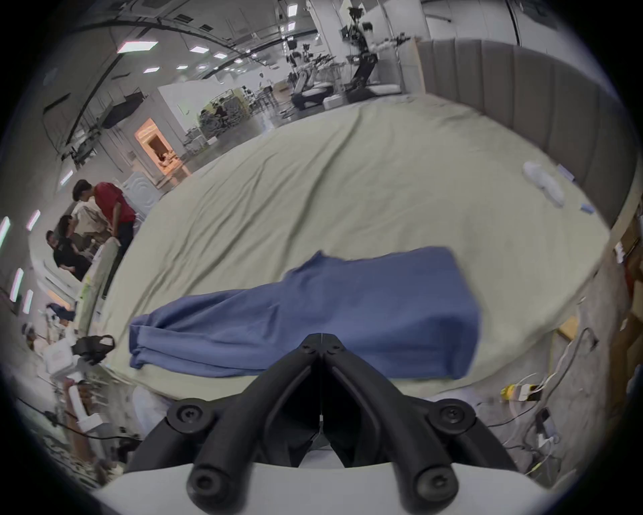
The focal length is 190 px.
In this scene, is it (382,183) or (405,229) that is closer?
(405,229)

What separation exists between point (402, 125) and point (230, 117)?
7.05 metres

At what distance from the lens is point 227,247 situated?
0.35 m

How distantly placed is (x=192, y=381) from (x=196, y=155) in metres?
6.86

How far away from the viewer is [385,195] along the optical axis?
30.4 centimetres

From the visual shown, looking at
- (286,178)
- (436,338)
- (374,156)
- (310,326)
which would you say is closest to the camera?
(436,338)

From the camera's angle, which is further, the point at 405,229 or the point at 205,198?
the point at 205,198

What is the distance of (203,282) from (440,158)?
55.1 centimetres

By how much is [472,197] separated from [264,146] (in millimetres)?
764

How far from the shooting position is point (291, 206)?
35.9 centimetres

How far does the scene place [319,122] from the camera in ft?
2.22

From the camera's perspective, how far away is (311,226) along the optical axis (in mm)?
311

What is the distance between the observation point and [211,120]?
181.73 inches

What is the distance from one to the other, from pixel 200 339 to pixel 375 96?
261.6cm

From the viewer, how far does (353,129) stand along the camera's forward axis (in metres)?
0.52

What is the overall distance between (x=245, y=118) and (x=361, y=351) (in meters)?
7.34

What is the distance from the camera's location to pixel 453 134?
0.37 metres

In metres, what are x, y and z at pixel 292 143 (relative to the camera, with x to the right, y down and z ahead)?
(-0.100, -0.404, 0.593)

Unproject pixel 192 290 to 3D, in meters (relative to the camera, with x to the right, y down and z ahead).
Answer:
(-0.256, 0.064, 0.320)

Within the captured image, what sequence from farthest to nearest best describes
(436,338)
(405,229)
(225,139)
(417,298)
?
(225,139) > (405,229) > (417,298) > (436,338)

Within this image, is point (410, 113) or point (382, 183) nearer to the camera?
point (382, 183)

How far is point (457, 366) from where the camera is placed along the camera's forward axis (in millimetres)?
134

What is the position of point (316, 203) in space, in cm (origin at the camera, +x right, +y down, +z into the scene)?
(-0.9, -10.1, 34.2)
